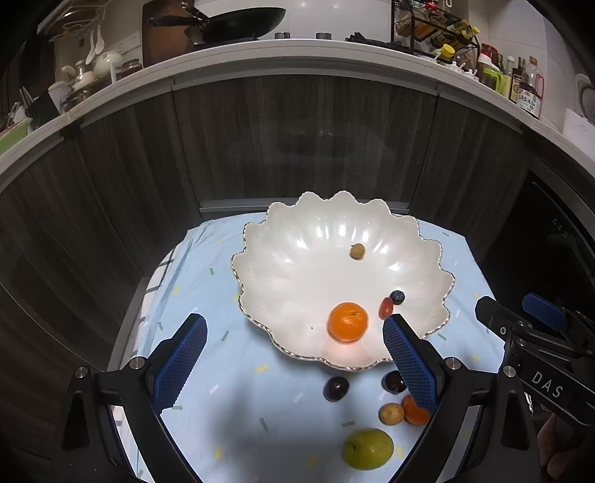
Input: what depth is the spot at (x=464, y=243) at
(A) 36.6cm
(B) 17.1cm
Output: A
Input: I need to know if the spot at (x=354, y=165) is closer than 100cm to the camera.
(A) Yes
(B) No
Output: A
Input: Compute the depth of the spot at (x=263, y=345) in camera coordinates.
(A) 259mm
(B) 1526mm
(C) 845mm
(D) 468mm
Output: A
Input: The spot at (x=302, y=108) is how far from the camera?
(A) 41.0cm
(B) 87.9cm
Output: A
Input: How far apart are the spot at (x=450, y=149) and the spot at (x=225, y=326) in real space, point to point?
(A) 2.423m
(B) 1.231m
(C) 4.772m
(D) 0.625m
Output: D
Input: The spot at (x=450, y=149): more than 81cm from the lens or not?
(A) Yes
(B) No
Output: B
